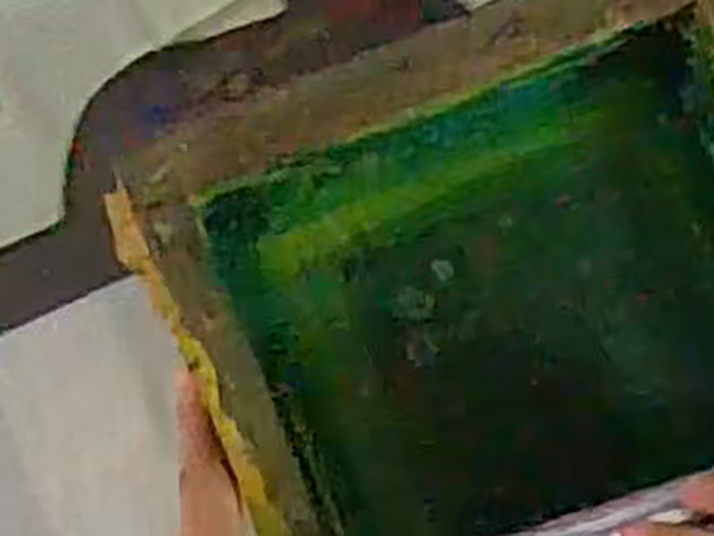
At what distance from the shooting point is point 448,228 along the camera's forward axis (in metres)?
0.449

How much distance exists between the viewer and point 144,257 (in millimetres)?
419

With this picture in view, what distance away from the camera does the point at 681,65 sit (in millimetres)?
438

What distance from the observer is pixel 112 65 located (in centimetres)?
49.8

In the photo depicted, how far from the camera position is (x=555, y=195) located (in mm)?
451

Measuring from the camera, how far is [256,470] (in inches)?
16.20

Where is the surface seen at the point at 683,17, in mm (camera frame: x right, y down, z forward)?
(108, -83, 434)

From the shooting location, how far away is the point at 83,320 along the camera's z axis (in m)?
0.481

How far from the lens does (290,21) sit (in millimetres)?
497

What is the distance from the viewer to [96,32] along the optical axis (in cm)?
50.0
